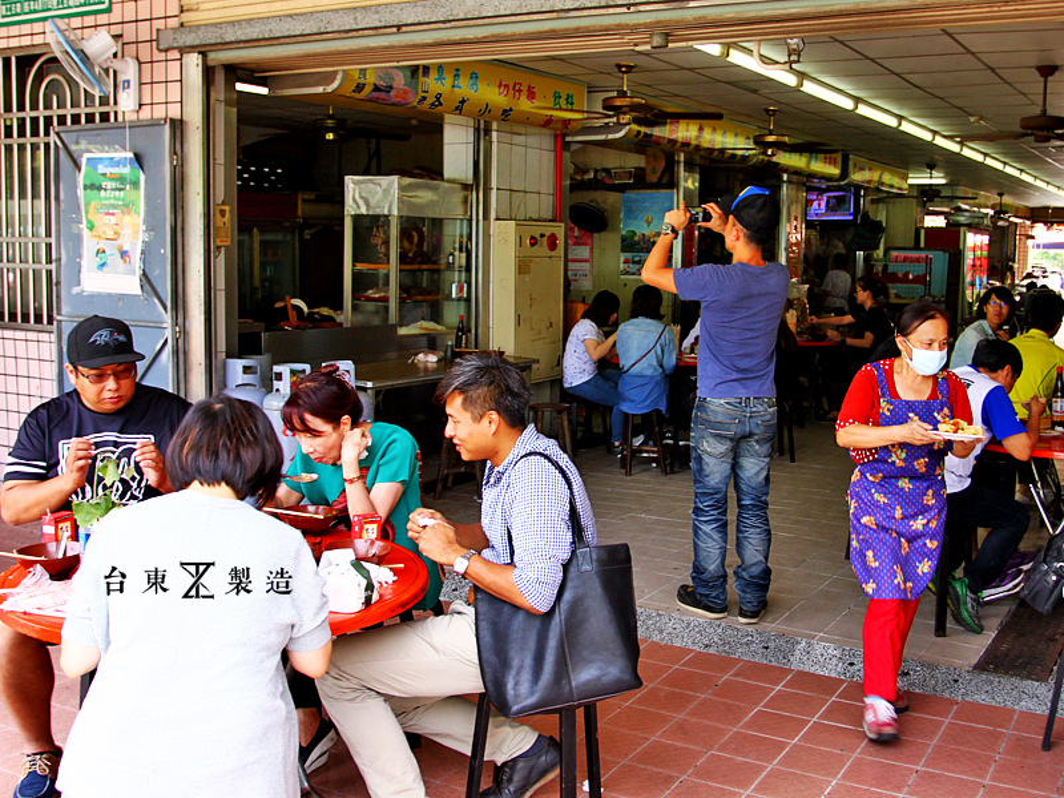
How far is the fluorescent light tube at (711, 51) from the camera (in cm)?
779.3
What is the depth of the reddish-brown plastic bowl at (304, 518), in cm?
346.1
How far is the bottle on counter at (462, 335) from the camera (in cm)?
857.8
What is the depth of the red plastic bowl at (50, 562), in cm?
302.0
